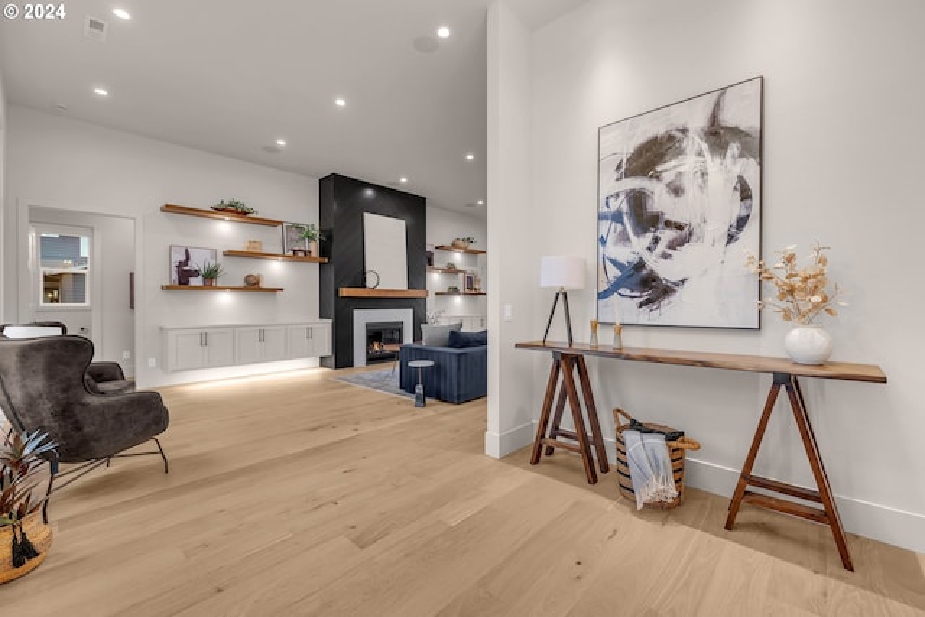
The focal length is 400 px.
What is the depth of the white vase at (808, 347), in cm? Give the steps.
Endpoints: (783, 344), (832, 344)
True size ≈ 23.0 cm
Size in pixels = 832 - 783 = 49 px
Depth = focal length · true size / size in pixels = 400 · 23.0 / 49 = 187.8 cm
